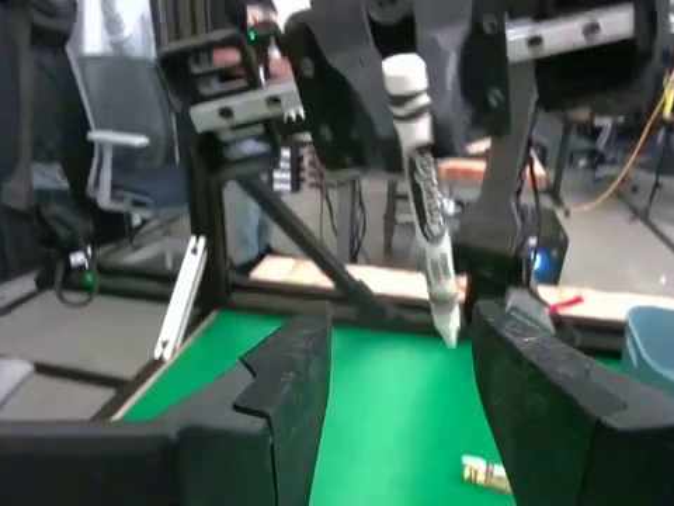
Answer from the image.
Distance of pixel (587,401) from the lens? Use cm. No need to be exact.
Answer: 6 cm
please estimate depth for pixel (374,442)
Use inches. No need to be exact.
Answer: 17 in
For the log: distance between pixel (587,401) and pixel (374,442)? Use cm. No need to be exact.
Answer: 39 cm
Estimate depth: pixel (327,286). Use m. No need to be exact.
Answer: 0.68 m
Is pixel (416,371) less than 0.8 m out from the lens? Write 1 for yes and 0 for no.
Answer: 1
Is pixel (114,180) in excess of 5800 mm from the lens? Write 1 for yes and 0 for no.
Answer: 0
